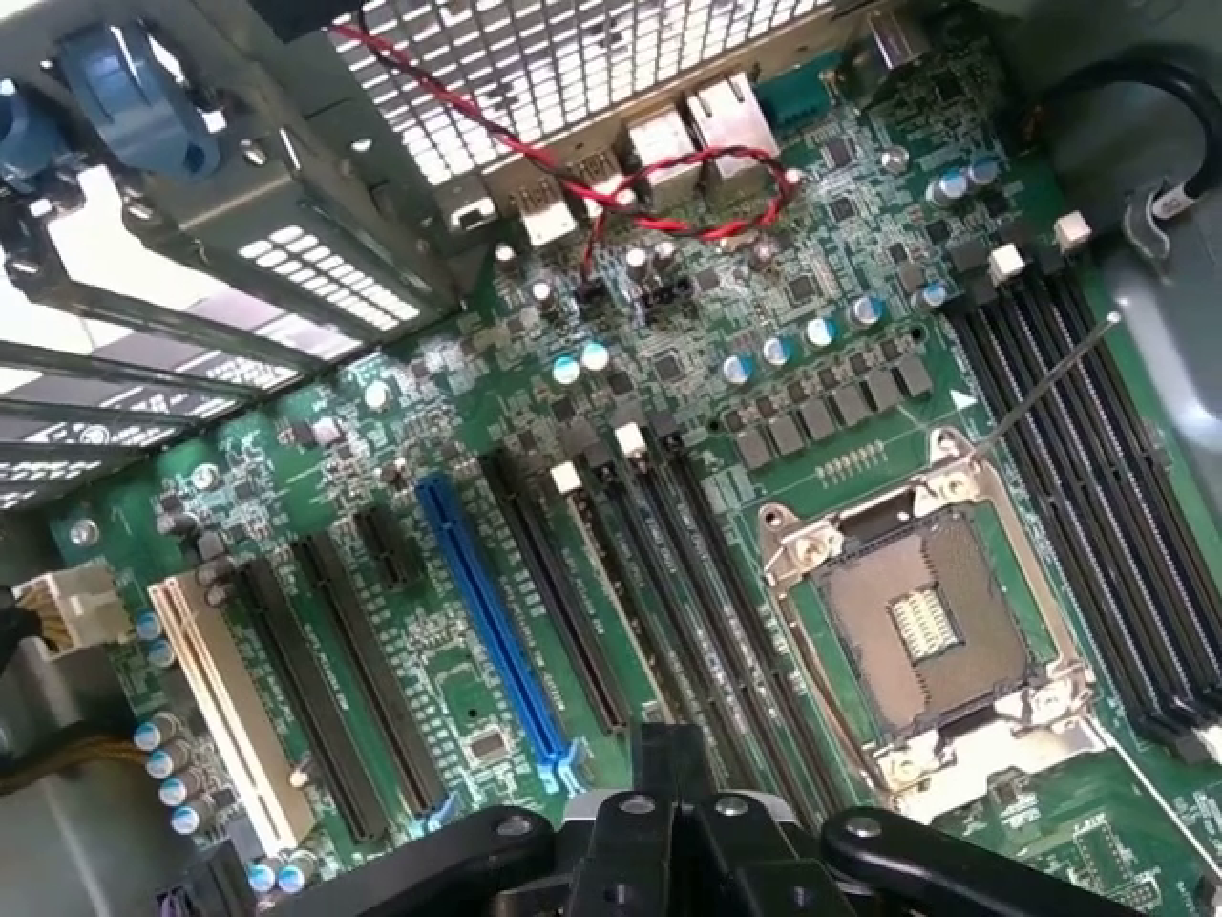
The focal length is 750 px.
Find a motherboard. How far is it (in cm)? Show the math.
Pixel: (676, 486)
Opposite edges: (234, 843), (1162, 412)
Apparent span = sqrt((1162 - 234)^2 + (843 - 412)^2) = 1023 px
Physical span: about 30.9 cm
Distance from the camera = focal length * physical span / apparent span = 750 * 30.9 / 1023 = 22.7 cm
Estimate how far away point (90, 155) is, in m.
0.11
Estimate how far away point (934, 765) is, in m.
0.22
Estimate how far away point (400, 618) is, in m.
0.23
